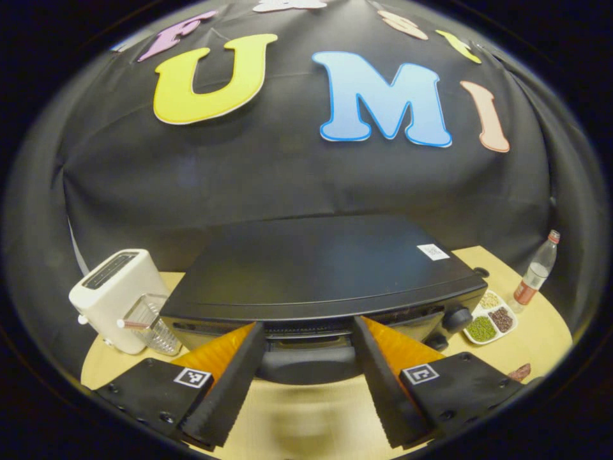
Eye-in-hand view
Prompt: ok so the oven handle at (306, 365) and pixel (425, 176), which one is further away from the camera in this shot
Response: pixel (425, 176)

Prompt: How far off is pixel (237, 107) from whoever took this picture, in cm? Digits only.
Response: 34.8

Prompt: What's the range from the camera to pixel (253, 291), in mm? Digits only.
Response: 180

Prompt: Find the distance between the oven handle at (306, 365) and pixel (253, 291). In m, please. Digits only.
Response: 0.093

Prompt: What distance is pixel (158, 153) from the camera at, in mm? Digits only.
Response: 367

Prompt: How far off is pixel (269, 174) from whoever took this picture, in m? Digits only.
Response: 0.423

